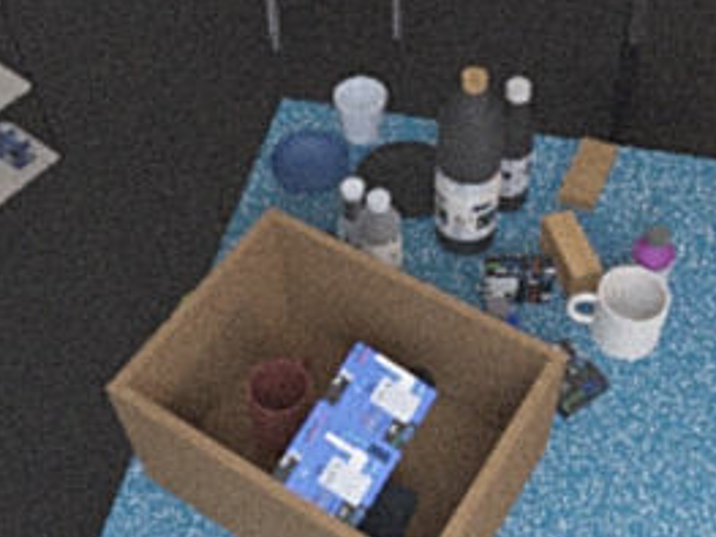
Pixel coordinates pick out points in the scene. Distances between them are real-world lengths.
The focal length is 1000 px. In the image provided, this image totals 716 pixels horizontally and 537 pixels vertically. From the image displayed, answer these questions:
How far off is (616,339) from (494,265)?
0.184 m

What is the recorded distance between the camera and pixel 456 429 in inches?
50.50

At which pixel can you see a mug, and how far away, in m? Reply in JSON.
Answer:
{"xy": [630, 301], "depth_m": 1.376}

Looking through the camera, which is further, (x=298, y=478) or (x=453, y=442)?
(x=453, y=442)

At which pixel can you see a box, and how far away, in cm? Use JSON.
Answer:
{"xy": [586, 175], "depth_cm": 150.0}

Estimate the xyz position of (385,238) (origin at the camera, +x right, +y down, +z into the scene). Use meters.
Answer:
(0.037, -0.040, 1.344)

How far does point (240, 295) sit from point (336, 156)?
402 mm

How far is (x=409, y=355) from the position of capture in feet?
4.167

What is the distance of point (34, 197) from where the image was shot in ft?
9.113

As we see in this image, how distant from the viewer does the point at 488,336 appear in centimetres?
113.0

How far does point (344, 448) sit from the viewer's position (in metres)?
1.036

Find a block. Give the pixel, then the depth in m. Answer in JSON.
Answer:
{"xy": [570, 254], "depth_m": 1.365}

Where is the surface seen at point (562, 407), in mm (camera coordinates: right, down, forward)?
(257, 174, 1274)

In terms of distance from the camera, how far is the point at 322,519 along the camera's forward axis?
0.990 metres

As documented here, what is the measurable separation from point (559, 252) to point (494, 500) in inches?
16.72

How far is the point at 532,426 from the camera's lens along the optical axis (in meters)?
1.085

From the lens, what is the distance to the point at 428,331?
3.931 feet

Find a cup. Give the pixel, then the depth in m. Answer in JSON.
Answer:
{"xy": [360, 99], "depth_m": 1.588}

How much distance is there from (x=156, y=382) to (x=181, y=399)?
0.077 m
